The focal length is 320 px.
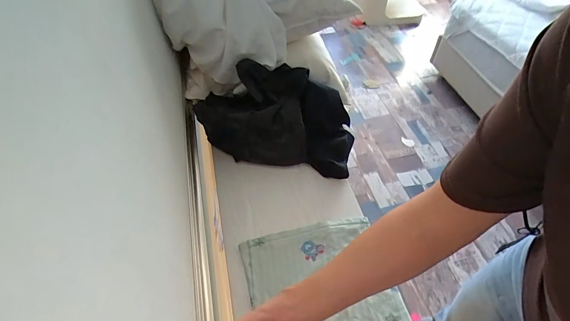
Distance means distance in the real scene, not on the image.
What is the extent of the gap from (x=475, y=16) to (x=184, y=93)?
1.418m

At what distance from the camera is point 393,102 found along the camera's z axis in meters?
1.819

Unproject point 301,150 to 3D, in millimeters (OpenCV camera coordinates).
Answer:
(36, -22, 687)

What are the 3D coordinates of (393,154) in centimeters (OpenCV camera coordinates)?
(56.9, -3.4, 165.4)

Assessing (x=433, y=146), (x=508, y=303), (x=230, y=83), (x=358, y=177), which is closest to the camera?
(x=508, y=303)

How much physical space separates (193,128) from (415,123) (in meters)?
1.408

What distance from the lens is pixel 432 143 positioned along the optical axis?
1.726 m

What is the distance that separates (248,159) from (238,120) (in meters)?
0.110

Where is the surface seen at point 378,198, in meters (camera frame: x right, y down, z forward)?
(0.445, 0.179, 1.511)

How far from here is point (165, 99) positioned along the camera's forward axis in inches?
23.92

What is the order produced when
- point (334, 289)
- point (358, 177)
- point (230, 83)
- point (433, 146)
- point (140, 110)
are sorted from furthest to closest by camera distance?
point (433, 146), point (358, 177), point (230, 83), point (140, 110), point (334, 289)

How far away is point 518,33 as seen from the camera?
4.656 feet

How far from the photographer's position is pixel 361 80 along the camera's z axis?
6.651 feet

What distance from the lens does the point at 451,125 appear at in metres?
1.810

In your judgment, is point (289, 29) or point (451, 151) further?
point (451, 151)

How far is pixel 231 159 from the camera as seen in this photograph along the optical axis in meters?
0.721

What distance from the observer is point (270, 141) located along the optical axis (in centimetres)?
67.3

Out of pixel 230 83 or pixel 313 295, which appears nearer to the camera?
pixel 313 295

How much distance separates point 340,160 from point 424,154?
1.165 m

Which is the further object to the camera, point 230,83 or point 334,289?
point 230,83

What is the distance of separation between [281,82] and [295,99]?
4.9 cm

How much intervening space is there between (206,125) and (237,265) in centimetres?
30.5

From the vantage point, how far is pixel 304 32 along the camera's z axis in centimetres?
71.9
